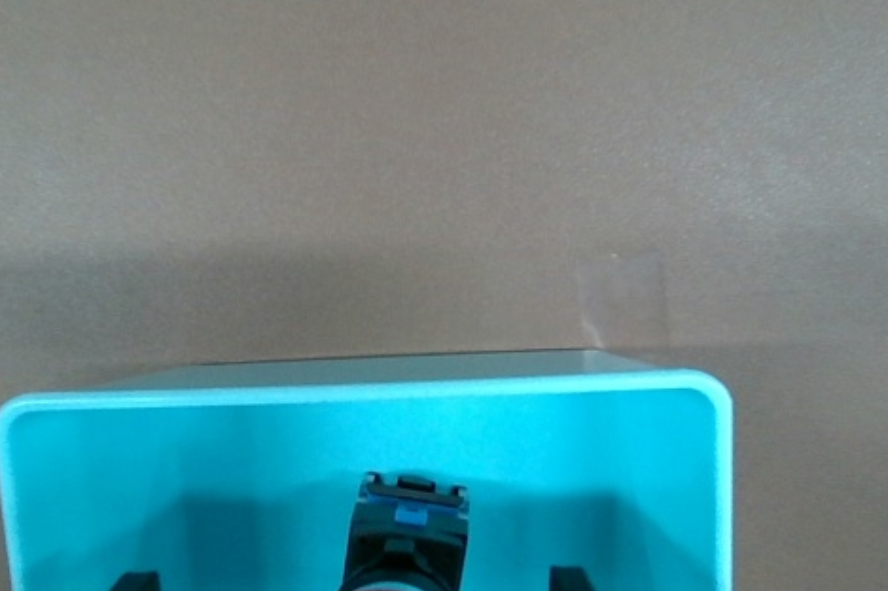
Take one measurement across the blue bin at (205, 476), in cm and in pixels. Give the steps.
True size ≈ 14.2 cm
Opposite edges: (12, 573), (729, 549)
Size in pixels = √((729 − 12)² + (573 − 549)²) = 717 px
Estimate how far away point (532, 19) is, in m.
0.199
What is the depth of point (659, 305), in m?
0.206
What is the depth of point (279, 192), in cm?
20.9
